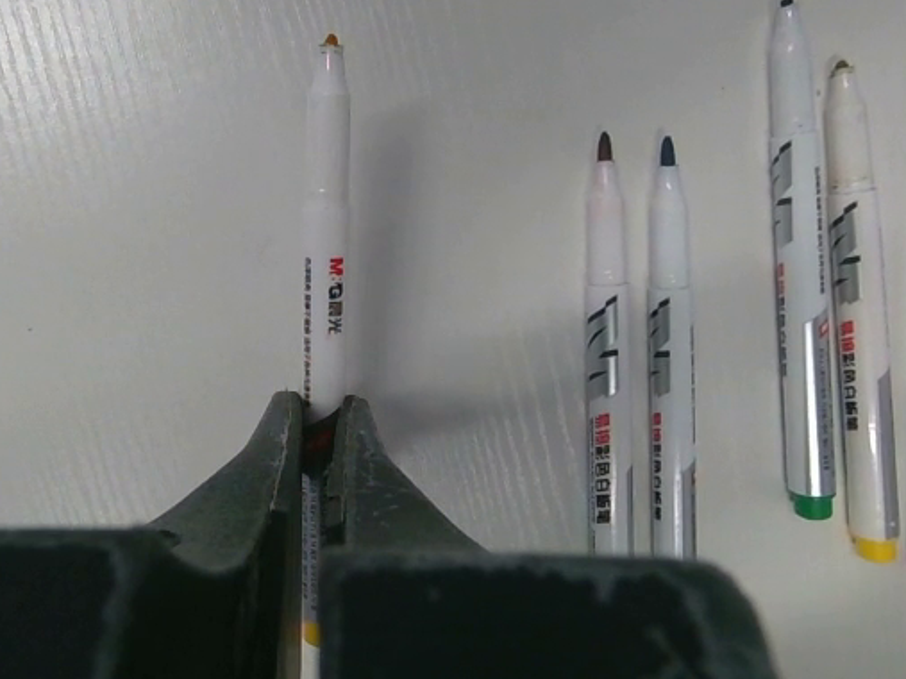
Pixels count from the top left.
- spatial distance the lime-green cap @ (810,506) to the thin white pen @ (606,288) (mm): 82
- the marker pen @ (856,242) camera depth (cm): 17
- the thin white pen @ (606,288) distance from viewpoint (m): 0.17
